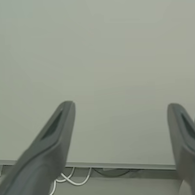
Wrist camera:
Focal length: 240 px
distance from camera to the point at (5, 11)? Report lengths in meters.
0.660 m.

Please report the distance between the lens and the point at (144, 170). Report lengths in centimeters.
88.5 cm.

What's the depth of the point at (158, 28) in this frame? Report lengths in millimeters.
622 mm.

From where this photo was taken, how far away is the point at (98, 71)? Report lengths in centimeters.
69.1 cm.

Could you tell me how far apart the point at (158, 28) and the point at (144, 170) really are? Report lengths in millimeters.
537 mm.

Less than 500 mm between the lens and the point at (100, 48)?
No.

